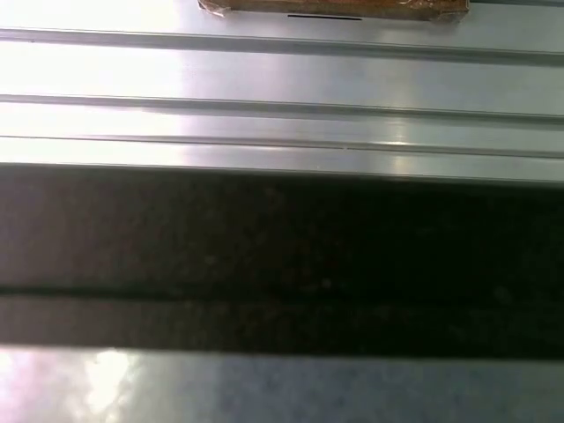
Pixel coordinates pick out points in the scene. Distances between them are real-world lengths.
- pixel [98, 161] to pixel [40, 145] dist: 3.6 cm
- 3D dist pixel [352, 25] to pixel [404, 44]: 3.2 cm
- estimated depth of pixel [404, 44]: 20.6 cm
